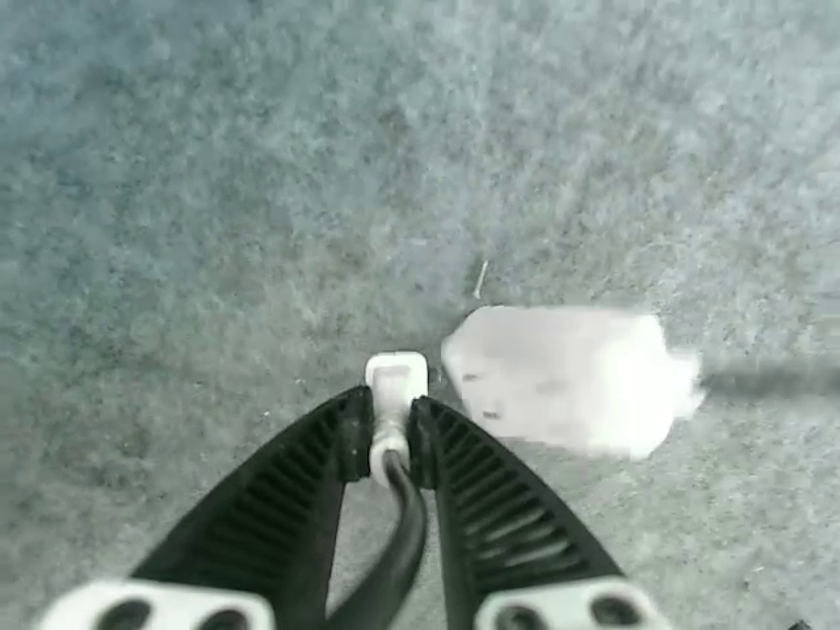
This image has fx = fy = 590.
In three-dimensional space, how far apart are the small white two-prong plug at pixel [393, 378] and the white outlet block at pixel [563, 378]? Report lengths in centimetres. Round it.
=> 5
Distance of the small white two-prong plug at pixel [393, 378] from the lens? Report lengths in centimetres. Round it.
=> 15
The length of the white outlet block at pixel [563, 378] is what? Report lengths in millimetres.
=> 79
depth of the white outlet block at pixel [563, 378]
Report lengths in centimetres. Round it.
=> 17
